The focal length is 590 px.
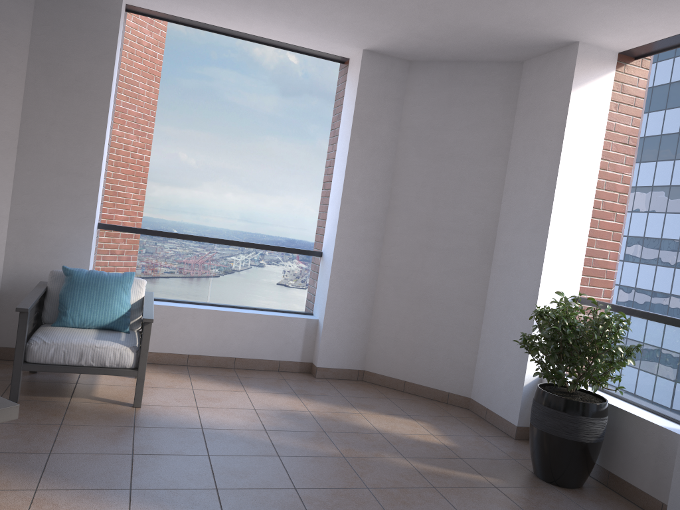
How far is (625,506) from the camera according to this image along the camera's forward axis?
11.1 ft

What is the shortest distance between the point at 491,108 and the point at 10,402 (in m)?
4.05

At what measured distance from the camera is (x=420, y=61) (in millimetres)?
5185

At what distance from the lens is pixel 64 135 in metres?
4.42

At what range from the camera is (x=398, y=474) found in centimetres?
338

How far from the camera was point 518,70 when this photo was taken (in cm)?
480

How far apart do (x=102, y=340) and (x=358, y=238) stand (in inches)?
91.4

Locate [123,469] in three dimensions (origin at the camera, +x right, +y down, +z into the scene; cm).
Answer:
(-108, 107, 294)

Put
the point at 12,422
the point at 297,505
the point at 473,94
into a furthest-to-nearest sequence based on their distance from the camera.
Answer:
the point at 473,94, the point at 12,422, the point at 297,505

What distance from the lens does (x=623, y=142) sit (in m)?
4.37

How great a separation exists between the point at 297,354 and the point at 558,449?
2489mm

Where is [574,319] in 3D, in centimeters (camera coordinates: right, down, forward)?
(140, 39, 351)

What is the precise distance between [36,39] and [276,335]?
2.97 m

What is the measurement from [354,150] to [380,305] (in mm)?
1394

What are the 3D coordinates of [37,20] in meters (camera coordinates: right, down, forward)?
(-2.21, -1.71, 4.30)

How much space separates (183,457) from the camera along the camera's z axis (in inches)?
126

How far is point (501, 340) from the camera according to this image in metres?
4.61

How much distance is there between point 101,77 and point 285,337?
2.59 metres

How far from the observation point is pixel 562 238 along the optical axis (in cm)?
428

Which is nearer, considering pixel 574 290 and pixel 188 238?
pixel 574 290

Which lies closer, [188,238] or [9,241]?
[9,241]

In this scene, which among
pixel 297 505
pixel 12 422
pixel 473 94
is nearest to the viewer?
pixel 297 505

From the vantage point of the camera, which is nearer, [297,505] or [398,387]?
[297,505]
